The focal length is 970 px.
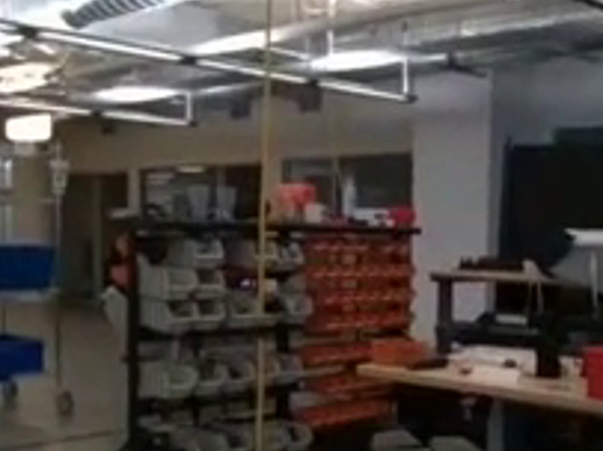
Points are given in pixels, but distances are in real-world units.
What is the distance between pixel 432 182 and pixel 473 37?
814 millimetres

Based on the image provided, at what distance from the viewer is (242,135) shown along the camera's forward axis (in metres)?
5.721

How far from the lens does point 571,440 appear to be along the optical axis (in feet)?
13.315

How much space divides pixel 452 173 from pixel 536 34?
858mm

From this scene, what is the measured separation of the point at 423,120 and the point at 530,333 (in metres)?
2.743

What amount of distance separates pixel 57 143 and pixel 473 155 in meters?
2.483

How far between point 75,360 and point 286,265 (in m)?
2.014

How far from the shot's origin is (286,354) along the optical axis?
4.353 m

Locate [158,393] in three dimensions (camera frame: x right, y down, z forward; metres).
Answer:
(-0.593, 0.711, 4.036)

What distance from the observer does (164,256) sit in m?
4.078

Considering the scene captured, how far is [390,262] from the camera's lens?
15.597 ft

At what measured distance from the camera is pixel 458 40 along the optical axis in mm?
5282

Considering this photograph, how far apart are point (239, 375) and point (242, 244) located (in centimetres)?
57.4

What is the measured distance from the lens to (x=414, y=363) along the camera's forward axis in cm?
302.3

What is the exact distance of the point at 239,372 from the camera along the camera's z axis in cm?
422.0

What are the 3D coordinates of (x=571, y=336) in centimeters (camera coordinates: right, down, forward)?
(82.0, 33.7, 284.7)

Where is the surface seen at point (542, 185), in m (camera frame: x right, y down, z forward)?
(1.224, -0.197, 4.853)

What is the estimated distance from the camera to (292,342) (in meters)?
4.383
